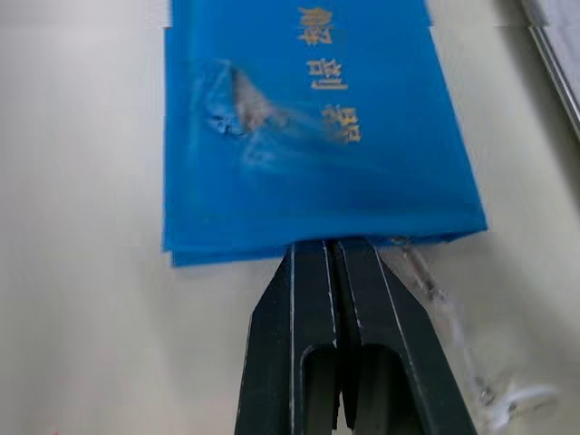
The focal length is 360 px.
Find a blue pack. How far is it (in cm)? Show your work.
Position in the image: (311, 124)
Edge pixels: (166, 132), (459, 132)
Apparent size = 459 - 166 = 293 px
Physical size: about 8.5 cm
Distance = focal length * physical size / apparent size = 360 * 8.5 / 293 = 10.4 cm
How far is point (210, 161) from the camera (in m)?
0.09
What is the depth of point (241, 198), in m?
0.09
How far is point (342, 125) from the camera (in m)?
0.10
